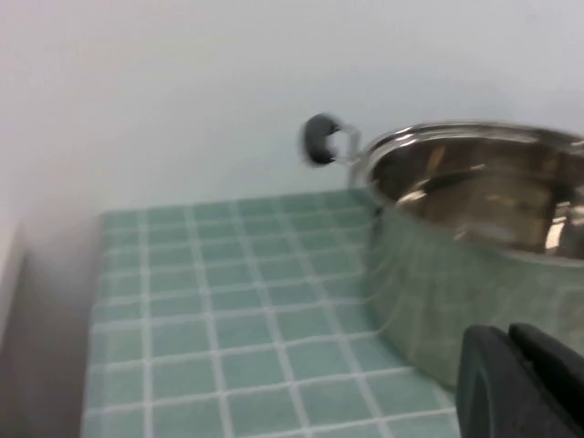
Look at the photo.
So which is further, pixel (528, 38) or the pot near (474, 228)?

pixel (528, 38)

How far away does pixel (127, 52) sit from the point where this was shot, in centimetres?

approximately 51.8 cm

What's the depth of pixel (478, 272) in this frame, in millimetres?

approximately 320 mm

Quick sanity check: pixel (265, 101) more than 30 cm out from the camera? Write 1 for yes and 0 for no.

1

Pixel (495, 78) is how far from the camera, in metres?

approximately 0.631 m

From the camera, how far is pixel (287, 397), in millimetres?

approximately 369 mm

